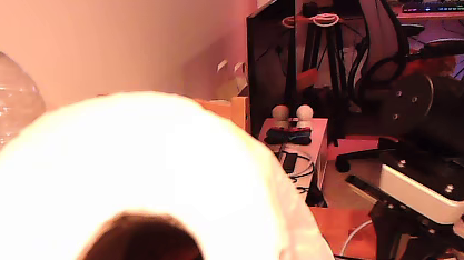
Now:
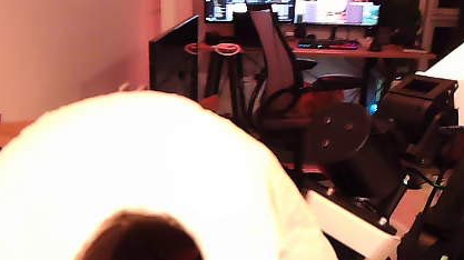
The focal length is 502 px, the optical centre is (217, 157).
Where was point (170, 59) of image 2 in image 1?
[267, 34]
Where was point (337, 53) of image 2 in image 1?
[447, 16]
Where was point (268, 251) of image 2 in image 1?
moved
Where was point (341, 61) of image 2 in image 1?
[452, 24]
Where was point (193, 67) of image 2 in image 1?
[290, 41]
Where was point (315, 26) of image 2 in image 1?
out of view
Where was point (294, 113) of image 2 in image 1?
[398, 83]
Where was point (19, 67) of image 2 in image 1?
[127, 50]
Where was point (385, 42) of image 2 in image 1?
out of view
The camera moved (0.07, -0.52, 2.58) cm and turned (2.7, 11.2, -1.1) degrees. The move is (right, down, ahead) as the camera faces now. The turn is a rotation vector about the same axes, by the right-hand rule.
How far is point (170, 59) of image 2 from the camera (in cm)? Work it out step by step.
Same point in image 1: (267, 34)
Lens distortion: small
Corrected for the turn = (267, 34) rotated by (-2.7, -11.2, 1.1) degrees = (171, 59)
Shift in x = 171 - 170 = 1 px, too small to triangulate
Depth by eye ~ 205.8 cm
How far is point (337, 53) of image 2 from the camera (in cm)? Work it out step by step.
Same point in image 1: (447, 16)
Lens distortion: small
Corrected for the turn = (447, 16) rotated by (-2.7, -11.2, 1.1) degrees = (337, 53)
Shift in x = 337 - 337 = 0 px, too small to triangulate
Depth by eye ~ 350.7 cm
